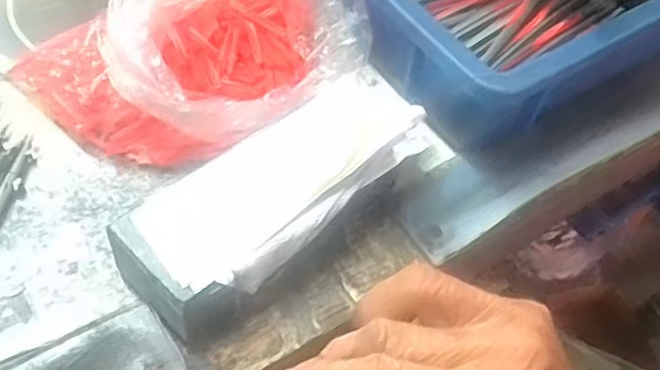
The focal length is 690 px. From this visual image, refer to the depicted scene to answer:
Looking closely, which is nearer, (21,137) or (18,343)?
(18,343)

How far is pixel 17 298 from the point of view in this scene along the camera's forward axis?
1.133 ft

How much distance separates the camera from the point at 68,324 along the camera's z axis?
338 millimetres

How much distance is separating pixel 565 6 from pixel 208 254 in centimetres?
26.2

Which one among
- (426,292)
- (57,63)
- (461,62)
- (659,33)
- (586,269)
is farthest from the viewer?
(586,269)

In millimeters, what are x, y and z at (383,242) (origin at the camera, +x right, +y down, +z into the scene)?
(30, 32, 389)

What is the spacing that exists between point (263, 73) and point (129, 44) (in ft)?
0.334

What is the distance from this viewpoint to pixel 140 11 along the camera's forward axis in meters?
0.367

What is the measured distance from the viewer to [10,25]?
0.467 metres

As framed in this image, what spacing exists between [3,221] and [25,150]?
0.155ft

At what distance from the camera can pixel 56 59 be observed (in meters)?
0.413

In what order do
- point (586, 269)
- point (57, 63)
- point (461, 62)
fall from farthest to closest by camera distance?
point (586, 269) → point (57, 63) → point (461, 62)

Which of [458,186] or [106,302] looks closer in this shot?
[106,302]

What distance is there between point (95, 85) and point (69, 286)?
0.391 feet

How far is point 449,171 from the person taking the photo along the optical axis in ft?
1.356

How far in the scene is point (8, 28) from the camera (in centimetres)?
46.5

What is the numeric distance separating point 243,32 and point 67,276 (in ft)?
0.634

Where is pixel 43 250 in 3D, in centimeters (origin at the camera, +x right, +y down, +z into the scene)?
(-15.2, 3.4, 36.4)

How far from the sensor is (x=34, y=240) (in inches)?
14.43

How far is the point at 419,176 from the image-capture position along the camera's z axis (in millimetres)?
412

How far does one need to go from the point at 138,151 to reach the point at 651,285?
108.0cm

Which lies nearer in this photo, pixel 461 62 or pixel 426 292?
pixel 426 292

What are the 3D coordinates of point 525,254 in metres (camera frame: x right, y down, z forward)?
(0.296, 0.105, 1.042)
